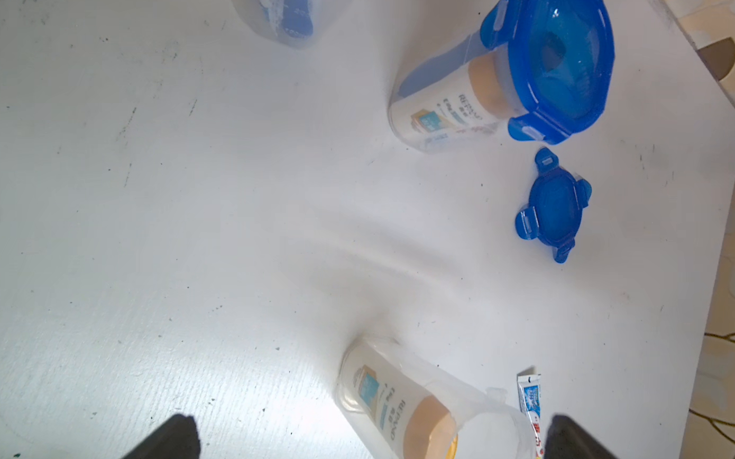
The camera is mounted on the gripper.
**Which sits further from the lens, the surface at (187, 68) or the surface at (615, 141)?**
the surface at (615, 141)

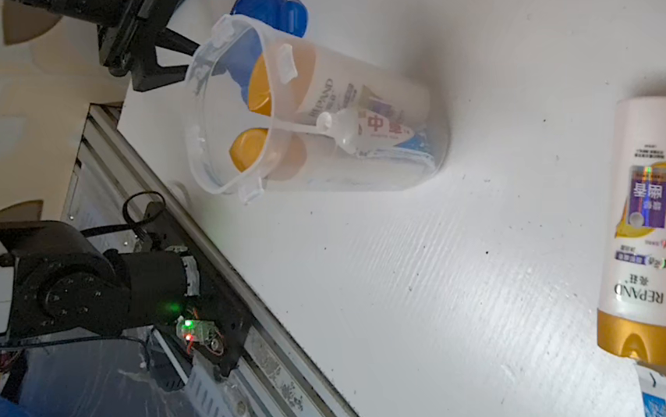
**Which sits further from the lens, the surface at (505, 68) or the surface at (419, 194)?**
the surface at (419, 194)

